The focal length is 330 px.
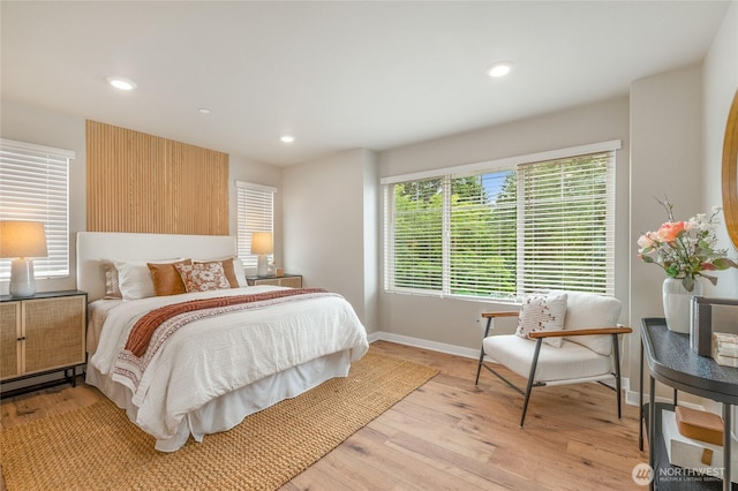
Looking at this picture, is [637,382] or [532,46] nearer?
[532,46]

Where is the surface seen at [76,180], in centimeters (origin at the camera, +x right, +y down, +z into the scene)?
(-294, -65, 327)

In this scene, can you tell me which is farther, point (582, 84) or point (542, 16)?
point (582, 84)

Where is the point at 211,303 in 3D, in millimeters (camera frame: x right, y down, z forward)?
(-1219, 451, 2520)

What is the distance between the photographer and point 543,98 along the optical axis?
2846 millimetres

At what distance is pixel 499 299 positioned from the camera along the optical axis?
11.6ft

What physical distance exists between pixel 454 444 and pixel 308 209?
3.66m

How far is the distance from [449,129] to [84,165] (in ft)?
12.6

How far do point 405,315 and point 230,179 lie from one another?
309 centimetres

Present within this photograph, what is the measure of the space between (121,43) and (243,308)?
191cm

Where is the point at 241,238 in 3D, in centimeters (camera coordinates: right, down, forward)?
(-186, -11, 475)

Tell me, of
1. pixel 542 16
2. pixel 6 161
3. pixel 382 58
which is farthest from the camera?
pixel 6 161

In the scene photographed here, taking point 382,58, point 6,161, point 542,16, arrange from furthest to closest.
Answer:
point 6,161 > point 382,58 > point 542,16

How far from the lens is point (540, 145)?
3.26 meters

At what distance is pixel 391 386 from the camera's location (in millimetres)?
2947

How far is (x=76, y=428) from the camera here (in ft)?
7.38

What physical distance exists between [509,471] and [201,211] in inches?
167

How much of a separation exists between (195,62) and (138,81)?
2.03ft

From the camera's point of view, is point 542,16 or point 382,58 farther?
point 382,58

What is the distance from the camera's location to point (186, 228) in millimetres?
4121

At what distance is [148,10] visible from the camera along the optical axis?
1782mm

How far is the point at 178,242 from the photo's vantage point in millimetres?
3949

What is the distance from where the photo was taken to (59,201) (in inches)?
125
